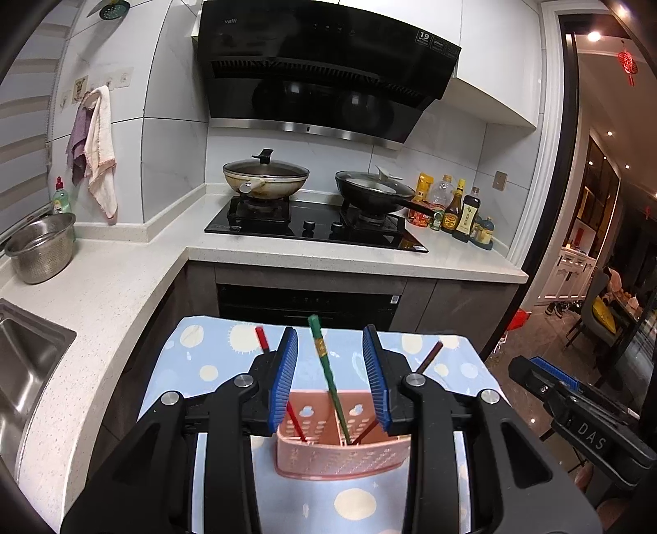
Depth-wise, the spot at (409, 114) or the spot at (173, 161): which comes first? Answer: The spot at (173, 161)
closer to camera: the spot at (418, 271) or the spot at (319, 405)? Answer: The spot at (319, 405)
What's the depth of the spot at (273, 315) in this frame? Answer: Approximately 78.0 cm
